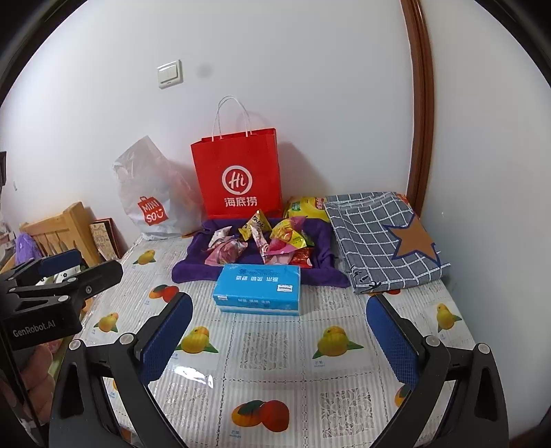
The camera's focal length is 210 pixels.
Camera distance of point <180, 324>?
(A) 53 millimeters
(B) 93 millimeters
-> B
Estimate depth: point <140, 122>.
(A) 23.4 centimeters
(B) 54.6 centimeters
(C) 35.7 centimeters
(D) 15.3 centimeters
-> B
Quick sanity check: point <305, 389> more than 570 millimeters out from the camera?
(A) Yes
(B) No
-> B
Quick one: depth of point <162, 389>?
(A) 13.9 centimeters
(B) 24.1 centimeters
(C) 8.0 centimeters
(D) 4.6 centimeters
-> B
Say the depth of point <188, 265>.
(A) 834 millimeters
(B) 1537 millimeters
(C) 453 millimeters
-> C
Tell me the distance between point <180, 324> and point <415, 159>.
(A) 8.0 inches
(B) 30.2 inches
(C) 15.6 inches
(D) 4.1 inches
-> B
